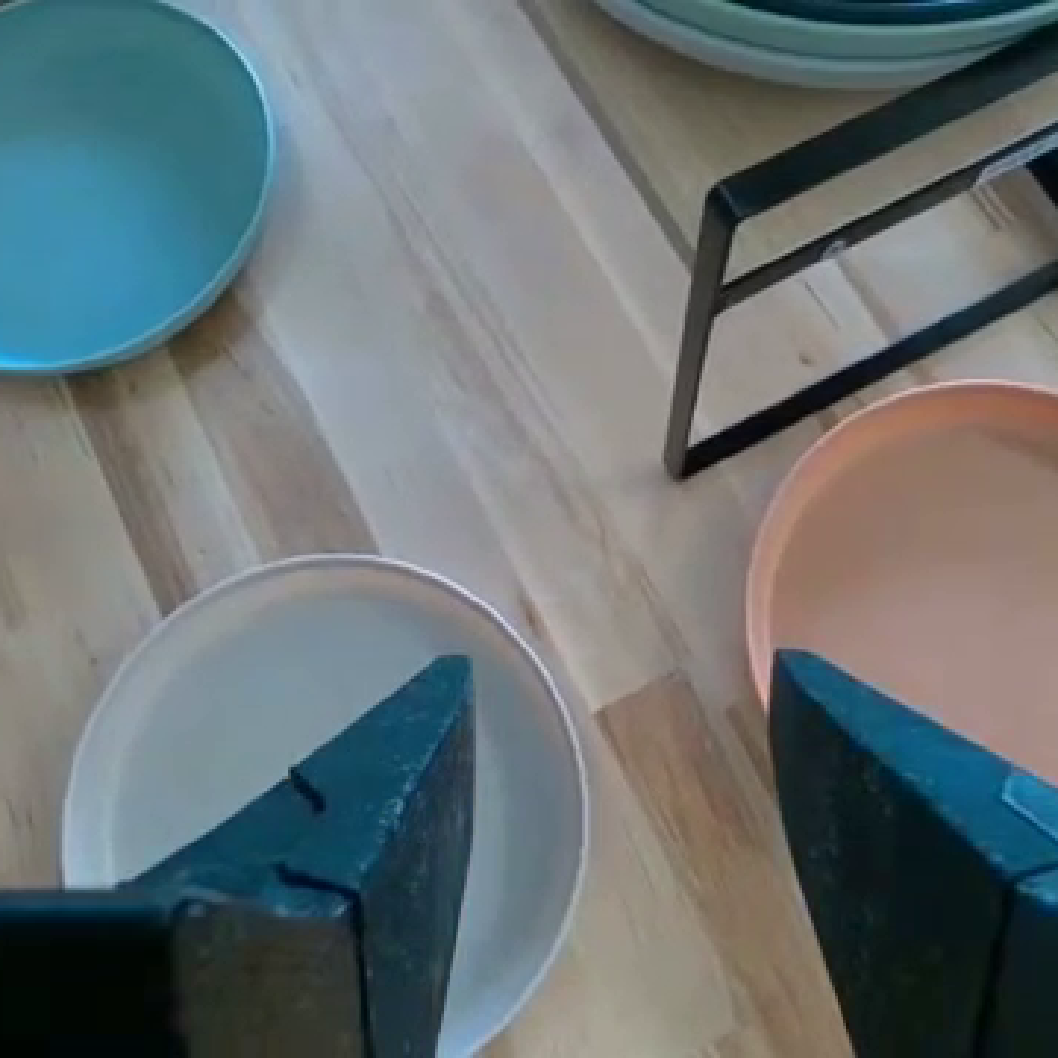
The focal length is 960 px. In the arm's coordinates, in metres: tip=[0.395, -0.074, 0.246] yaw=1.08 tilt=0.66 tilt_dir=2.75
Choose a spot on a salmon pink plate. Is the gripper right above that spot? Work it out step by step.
Salmon pink plate: at (1015, 601)
Where the gripper would land: (619, 782)
Gap right in the picture ≈ 0.153 m
Gap up in the picture ≈ 0.067 m
Picture right, in the arm's axes = (cos(yaw), sin(yaw)) = (cos(1.08), sin(1.08)) = (0.471, 0.882)
Picture up, in the arm's axes = (-sin(yaw), cos(yaw)) = (-0.882, 0.471)
Move = gap right × picture right + gap up × picture up = 0.153 × (0.471, 0.882) + 0.067 × (-0.882, 0.471) = (0.013, 0.167) m
Goal = tip + move = (0.395, -0.074) + (0.013, 0.167) = (0.408, 0.093) m
Length of the move = √(0.013² + 0.167²) = 0.168 m
Lined up (within 0.02 m)? 0.168 ≥ 0.02, so no
